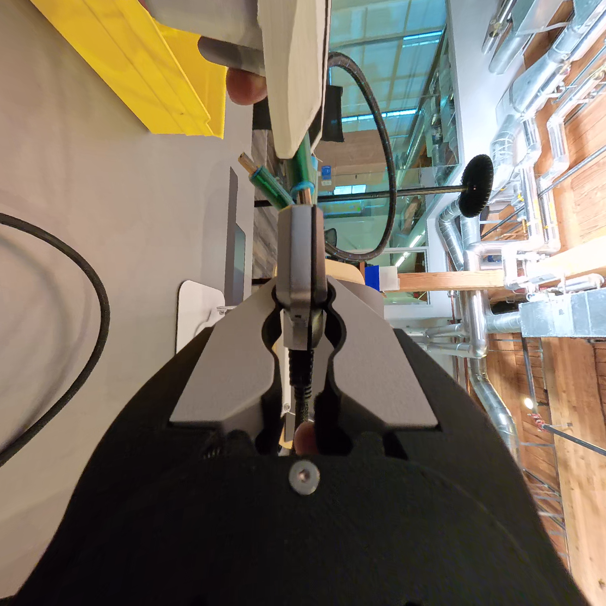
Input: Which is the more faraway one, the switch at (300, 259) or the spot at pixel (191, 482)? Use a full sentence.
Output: Of the switch at (300, 259) and the spot at pixel (191, 482), the one farther from the camera is the switch at (300, 259).
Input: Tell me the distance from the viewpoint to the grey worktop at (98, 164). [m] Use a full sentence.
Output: The grey worktop at (98, 164) appears at a camera distance of 0.284 m.
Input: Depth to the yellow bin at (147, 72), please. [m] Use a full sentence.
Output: The z-distance from the camera to the yellow bin at (147, 72) is 0.271 m.
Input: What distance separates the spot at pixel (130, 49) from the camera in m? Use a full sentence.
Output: The range from the camera to the spot at pixel (130, 49) is 0.250 m.
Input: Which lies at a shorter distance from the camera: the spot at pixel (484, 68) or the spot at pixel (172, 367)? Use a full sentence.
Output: For the spot at pixel (484, 68) versus the spot at pixel (172, 367), closer to the camera is the spot at pixel (172, 367).
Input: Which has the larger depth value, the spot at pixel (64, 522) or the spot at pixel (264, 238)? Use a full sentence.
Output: Of the spot at pixel (64, 522) and the spot at pixel (264, 238), the camera is farther from the spot at pixel (264, 238).
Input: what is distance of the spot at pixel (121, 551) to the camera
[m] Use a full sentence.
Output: The spot at pixel (121, 551) is at a depth of 0.041 m.
